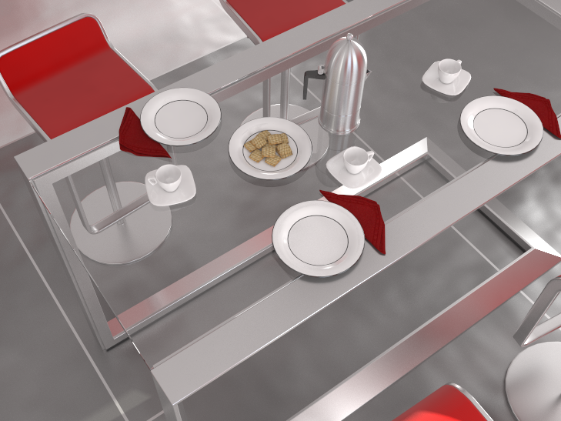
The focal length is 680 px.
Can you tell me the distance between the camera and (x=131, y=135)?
1.78 m

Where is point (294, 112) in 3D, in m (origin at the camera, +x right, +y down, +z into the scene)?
(0.04, -0.26, 1.85)

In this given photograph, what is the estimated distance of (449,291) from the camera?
2.68m

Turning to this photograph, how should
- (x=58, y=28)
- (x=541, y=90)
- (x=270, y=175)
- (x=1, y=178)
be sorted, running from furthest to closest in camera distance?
(x=1, y=178) > (x=58, y=28) > (x=541, y=90) > (x=270, y=175)

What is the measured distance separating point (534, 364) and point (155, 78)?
2.14 metres

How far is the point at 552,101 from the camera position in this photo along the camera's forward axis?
1.89 meters

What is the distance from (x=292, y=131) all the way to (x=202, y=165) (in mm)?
253

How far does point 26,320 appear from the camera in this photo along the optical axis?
2.56m

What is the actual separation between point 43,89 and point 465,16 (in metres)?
1.37

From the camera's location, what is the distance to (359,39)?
2030 millimetres

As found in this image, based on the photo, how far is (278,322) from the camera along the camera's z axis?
1472mm

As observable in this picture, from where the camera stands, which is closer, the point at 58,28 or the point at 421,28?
the point at 421,28

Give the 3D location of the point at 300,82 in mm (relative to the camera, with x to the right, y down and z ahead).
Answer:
(56, -358, 1916)

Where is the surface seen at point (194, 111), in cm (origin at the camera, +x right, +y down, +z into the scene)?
(-23, -27, 184)

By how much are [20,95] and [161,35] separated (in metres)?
1.45

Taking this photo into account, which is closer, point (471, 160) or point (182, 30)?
point (471, 160)

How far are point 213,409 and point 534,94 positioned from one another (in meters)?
1.46

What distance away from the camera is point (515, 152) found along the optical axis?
1.76 meters

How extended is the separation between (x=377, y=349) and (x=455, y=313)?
33 cm

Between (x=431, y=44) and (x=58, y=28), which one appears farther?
(x=58, y=28)

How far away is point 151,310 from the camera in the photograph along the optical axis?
1481mm

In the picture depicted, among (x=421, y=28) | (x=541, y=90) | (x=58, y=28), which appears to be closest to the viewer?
(x=541, y=90)

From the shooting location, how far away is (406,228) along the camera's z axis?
1625 mm
